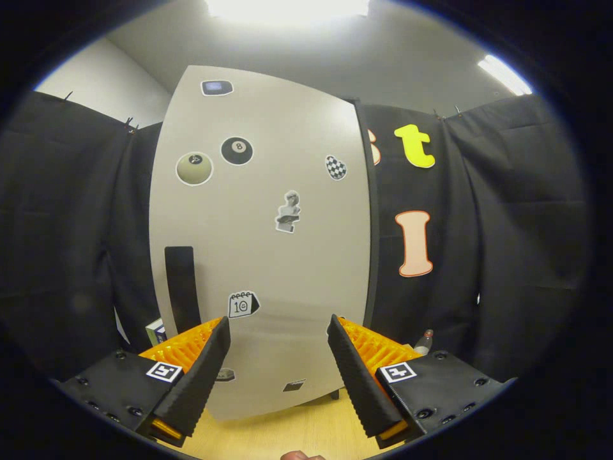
what depth is the surface at (127, 331) at
A) 99 centimeters
B) 56 centimeters

B

Quick one: depth of the surface at (405, 106)?
A) 159 centimeters
B) 89 centimeters

B

How far into the scene is the surface at (409, 253), counting from the camera?
A) 42 centimeters
B) 11 centimeters
C) 21 centimeters
D) 81 centimeters

D

how about the surface at (434, 319), is it farther than 50 centimeters from the camera
A) No
B) Yes

B

